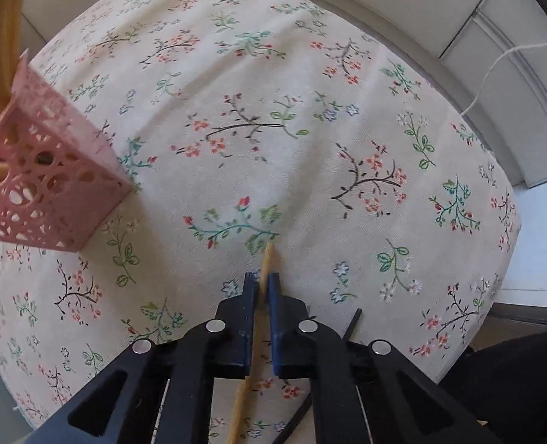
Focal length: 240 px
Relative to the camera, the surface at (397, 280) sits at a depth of 125mm.
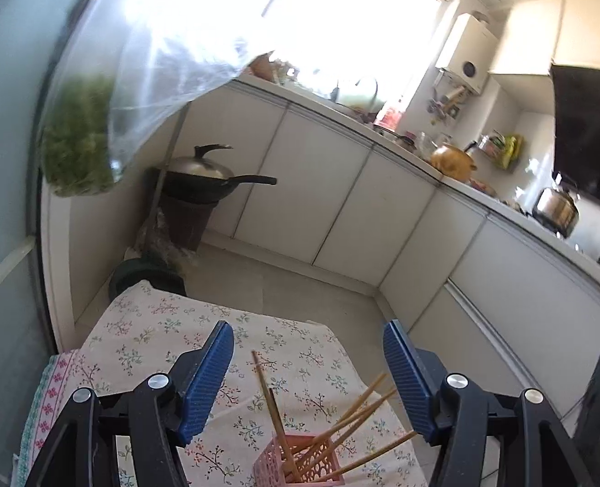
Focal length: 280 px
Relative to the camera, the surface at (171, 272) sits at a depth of 852mm.
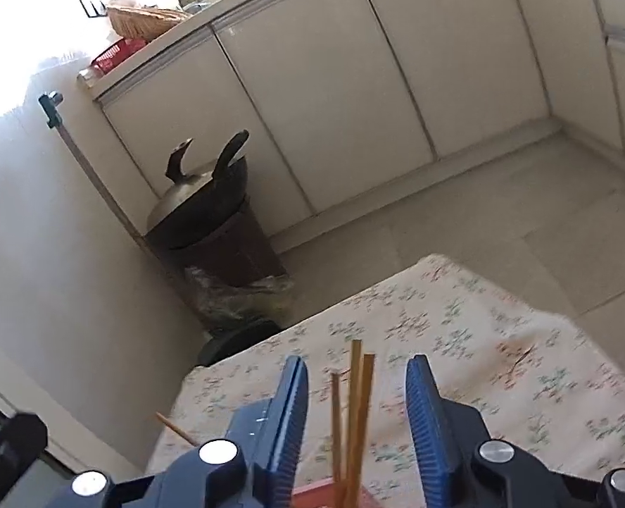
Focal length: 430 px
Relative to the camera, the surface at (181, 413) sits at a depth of 598mm.
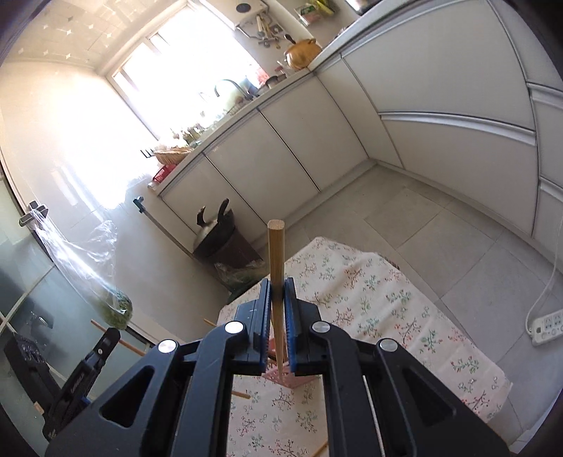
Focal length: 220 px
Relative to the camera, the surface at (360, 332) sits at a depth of 365mm.
